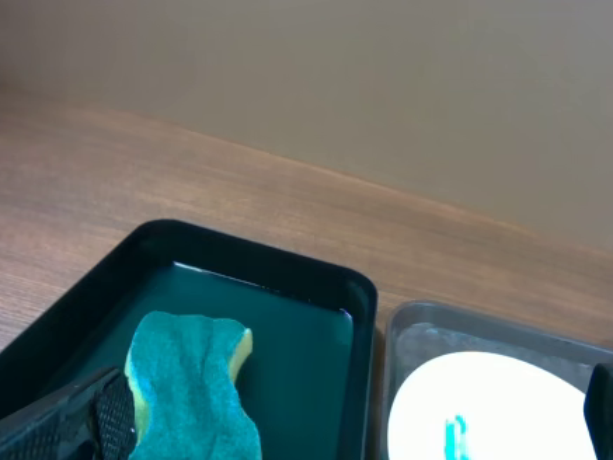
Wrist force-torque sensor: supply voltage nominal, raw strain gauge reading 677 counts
**Question:** Give me the range from the camera to the surface at 417,407. Roughly is fine. Reply in plain English.
**Answer:** From the look of it, the surface at 417,407 is 29 cm from the camera.

**Question:** If you measured straight from the surface at 556,199 to the sponge at pixel 191,394 with a ruler, what would you get? Roughly is fine. Reply in plain English.
**Answer:** A string stretched from the surface at 556,199 to the sponge at pixel 191,394 would measure 52 cm.

**Question:** Range to the sponge at pixel 191,394? Roughly is fine. Reply in plain English.
**Answer:** The sponge at pixel 191,394 has a depth from the camera of 25 cm.

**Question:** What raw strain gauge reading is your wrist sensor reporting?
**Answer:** The raw strain gauge reading is 677 counts.

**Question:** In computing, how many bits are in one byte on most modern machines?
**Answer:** Eight bits

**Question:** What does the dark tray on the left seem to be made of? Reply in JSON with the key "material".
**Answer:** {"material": "plastic"}

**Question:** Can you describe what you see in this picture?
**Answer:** Two trays sit side by side on a brown surface against a plain wall, a dark one holding a soft teal item with pale yellow edges and a grey one holding a white rounded object with small turquoise marks.

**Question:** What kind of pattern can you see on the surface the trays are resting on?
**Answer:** Brown wood grain

